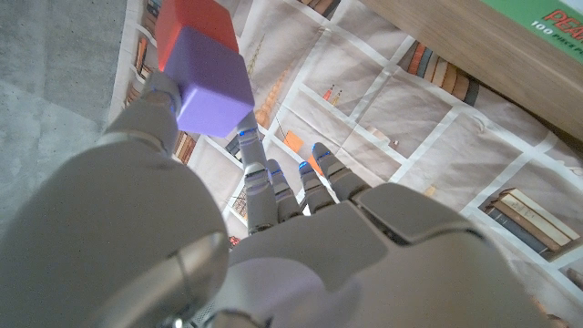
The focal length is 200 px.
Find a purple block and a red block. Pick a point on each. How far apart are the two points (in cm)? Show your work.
Purple block: pixel (205, 66), depth ≈ 11.4 cm
Red block: pixel (201, 15), depth ≈ 12.8 cm
Offset across the image ≈ 3.7 cm
Depth offset = 12.8 - 11.4 = 1.4 cm
Total distance = √(offset across the image² + depth offset²) = √(3.7² + 1.4²) = 4.0 cm
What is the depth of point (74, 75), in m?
0.71
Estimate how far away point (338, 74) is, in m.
0.53
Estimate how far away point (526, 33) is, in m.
0.26
